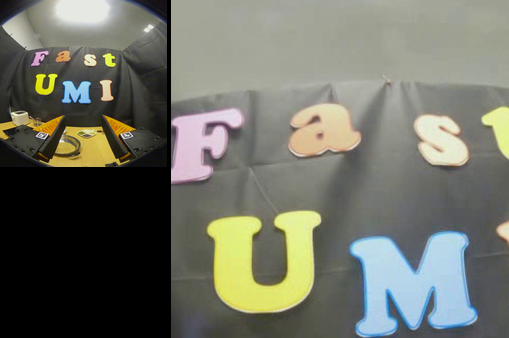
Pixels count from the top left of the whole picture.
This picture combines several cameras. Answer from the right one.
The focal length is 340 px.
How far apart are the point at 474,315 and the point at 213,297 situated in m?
0.815

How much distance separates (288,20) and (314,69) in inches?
21.23

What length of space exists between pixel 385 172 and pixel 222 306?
0.725m

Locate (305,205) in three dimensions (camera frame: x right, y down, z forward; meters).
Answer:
(-0.109, 0.131, 1.069)

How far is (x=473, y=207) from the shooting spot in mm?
1102

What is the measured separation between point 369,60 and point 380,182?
1.822 meters

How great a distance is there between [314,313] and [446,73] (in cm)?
248.1

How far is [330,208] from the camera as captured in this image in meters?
1.065

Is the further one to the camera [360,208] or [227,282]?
[360,208]

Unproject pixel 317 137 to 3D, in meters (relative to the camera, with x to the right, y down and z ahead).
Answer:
(-0.080, -0.132, 1.246)

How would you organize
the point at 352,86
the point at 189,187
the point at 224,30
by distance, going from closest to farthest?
1. the point at 189,187
2. the point at 352,86
3. the point at 224,30

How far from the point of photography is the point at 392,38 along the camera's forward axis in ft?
7.979

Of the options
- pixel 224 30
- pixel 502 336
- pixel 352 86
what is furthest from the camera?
pixel 224 30

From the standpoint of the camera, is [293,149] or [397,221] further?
[293,149]

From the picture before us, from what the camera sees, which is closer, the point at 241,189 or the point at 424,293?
the point at 424,293

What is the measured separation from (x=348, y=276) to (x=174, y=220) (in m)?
0.614

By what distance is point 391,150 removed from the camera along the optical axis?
121.9 cm

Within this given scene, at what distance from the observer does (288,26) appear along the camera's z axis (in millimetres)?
2362

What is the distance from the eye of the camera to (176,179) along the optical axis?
1.116 meters

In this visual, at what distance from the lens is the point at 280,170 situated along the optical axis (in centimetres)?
115.0

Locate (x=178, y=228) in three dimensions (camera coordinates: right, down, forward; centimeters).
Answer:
(-52.7, 20.4, 99.7)

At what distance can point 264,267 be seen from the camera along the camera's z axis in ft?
3.079

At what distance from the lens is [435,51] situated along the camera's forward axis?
2.500 m
